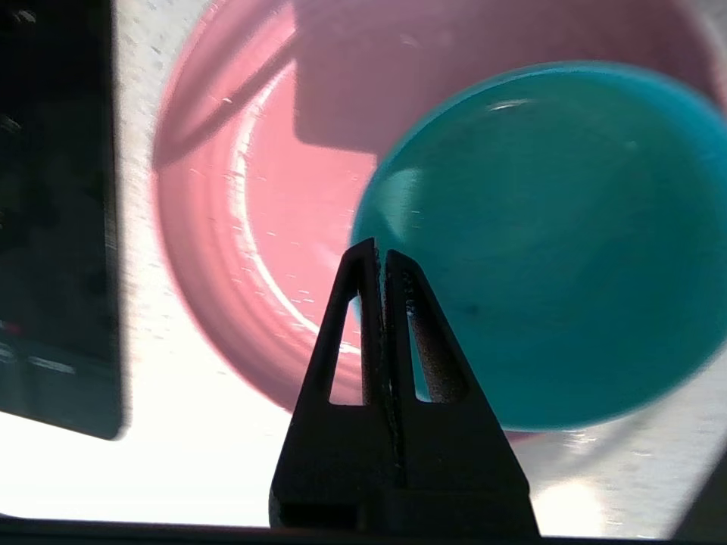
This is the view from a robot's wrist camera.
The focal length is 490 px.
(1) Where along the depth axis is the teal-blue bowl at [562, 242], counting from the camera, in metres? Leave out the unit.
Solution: 0.168
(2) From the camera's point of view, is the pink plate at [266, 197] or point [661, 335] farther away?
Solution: pink plate at [266, 197]
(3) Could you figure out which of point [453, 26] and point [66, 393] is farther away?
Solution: point [66, 393]
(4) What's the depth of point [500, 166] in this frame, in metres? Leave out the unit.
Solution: 0.161
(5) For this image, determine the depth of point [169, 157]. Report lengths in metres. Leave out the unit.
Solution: 0.172
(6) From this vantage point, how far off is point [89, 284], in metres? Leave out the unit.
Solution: 0.225
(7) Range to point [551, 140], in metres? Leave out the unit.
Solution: 0.157
